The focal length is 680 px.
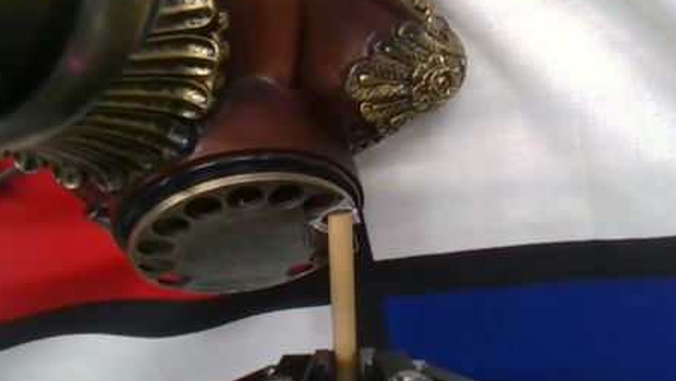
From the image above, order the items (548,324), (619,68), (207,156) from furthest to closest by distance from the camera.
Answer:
(548,324) > (619,68) > (207,156)

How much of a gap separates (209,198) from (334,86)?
6.2 cm

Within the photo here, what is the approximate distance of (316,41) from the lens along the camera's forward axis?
0.797 ft

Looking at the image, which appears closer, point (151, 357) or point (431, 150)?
point (431, 150)

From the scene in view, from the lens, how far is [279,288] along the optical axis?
35.5cm

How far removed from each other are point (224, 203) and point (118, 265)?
17.2cm

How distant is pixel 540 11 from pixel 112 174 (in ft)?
0.58

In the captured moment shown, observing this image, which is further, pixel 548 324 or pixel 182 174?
pixel 548 324

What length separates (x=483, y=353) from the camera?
1.116 feet

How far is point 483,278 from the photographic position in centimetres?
32.7

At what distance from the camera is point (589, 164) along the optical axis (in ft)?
0.97

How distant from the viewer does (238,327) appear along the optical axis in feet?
1.21

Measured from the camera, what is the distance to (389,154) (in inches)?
12.44

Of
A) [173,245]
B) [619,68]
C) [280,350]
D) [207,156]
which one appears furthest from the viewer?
[280,350]

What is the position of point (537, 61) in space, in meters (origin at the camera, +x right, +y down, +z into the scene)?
(0.084, -0.054, 0.284)

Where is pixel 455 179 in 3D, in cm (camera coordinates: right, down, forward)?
(5.4, -0.5, 31.2)

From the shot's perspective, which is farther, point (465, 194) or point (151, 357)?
point (151, 357)

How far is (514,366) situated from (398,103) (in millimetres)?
158

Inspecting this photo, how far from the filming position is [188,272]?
0.848 feet

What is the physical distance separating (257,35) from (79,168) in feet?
0.24

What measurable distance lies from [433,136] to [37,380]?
0.28 m

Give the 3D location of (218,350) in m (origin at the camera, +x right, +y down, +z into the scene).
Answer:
(-0.065, 0.087, 0.377)

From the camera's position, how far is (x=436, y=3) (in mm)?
283
